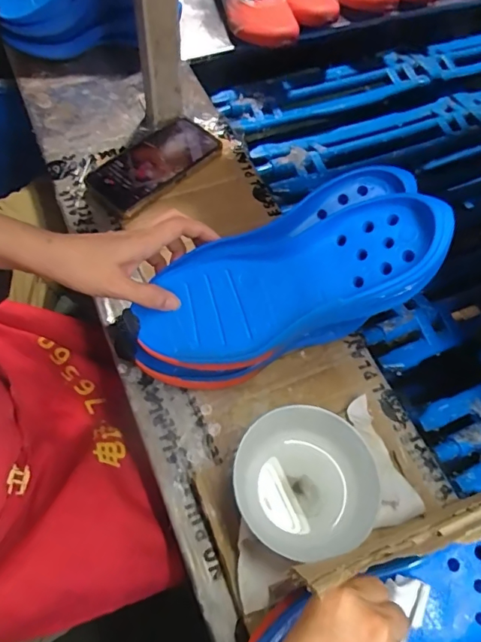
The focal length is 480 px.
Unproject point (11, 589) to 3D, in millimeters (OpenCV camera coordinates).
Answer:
(-185, 216, 385)

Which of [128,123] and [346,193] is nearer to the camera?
[346,193]

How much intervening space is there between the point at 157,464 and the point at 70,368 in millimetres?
196

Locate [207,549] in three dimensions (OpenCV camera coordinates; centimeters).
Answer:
(-2.7, 18.8, 39.3)

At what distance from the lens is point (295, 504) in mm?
385

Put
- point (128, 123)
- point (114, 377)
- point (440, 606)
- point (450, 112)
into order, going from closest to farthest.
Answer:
point (440, 606), point (114, 377), point (128, 123), point (450, 112)

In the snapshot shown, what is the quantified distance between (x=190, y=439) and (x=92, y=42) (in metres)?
0.581

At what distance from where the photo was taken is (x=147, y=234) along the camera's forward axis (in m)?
0.401

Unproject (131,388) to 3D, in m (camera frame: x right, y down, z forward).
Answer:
(-0.105, 0.065, 0.458)

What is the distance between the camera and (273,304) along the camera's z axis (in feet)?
1.274

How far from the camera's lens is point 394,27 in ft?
3.376

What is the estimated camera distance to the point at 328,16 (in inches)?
28.83

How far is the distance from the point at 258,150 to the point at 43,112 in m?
0.295

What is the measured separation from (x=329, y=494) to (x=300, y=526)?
3.5cm

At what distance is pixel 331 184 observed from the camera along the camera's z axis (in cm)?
42.2

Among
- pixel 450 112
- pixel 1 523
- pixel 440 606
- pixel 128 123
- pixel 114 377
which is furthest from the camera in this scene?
pixel 450 112

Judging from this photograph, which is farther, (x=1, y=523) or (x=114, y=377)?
(x=114, y=377)

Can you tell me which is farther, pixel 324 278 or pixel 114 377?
pixel 114 377

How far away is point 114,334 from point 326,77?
0.594 meters

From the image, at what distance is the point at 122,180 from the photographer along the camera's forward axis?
1.839 feet

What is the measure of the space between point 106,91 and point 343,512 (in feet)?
2.012

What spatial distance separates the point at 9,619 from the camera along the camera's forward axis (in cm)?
37.9

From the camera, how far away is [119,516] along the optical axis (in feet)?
1.423
